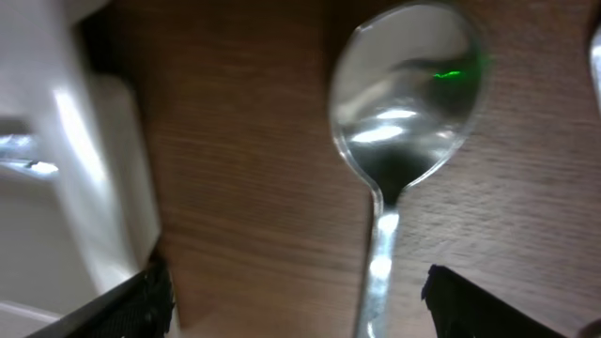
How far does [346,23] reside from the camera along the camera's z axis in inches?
3.62

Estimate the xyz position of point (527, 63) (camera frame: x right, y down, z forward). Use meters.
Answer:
(0.067, -0.030, 0.088)

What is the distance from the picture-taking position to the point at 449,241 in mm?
125

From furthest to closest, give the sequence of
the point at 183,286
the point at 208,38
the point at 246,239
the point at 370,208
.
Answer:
1. the point at 183,286
2. the point at 246,239
3. the point at 370,208
4. the point at 208,38

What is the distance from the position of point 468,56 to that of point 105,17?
12.0 centimetres

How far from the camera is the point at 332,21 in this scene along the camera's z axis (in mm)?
92

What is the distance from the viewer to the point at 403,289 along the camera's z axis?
0.145 m

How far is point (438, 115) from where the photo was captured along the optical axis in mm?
100

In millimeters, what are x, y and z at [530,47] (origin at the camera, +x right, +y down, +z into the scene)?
(66, -34, 86)

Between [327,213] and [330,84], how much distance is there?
0.180ft

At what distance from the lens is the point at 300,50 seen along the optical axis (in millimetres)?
98

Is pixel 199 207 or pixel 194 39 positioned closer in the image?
pixel 194 39

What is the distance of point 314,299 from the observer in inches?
6.34

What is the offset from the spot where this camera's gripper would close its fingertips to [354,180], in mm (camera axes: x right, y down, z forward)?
(22, -30, 25)

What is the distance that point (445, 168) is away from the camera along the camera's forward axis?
0.109m

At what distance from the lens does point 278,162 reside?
12.2cm

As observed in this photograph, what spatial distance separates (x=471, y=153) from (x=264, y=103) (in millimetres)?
75

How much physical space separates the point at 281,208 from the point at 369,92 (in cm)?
6.2

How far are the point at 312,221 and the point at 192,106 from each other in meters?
0.068

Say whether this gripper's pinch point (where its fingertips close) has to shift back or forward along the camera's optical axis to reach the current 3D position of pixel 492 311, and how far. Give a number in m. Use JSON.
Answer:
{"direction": "back", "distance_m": 0.030}

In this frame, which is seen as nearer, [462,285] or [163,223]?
[462,285]

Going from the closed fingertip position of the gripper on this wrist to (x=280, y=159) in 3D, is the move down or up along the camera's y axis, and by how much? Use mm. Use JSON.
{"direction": "up", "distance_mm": 38}

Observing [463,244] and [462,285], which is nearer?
[462,285]

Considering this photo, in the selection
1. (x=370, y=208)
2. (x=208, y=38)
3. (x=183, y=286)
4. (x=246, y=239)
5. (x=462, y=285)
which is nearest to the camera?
(x=462, y=285)

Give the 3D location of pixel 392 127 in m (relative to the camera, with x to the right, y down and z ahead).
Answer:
(0.033, -0.014, 0.105)

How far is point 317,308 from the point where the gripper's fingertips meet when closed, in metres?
0.082

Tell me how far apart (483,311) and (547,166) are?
0.064m
